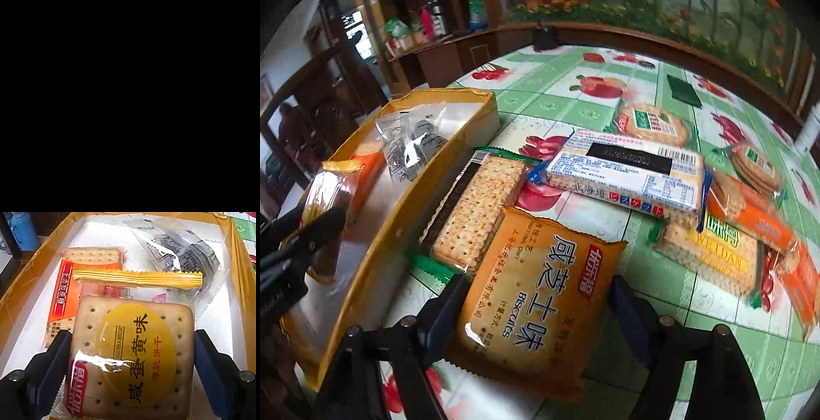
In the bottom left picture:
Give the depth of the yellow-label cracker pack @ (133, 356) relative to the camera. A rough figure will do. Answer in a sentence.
The picture puts the yellow-label cracker pack @ (133, 356) at a depth of 4 inches.

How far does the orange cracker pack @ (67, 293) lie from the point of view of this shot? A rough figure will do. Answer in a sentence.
The depth at the orange cracker pack @ (67, 293) is 7 inches.

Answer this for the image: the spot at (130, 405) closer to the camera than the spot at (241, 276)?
Yes

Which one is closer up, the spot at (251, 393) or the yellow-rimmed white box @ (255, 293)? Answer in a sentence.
The nearer to the camera, of the spot at (251, 393) and the yellow-rimmed white box @ (255, 293), is the spot at (251, 393).

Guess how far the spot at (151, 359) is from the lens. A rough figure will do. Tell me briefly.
The spot at (151, 359) is at a depth of 4 inches.

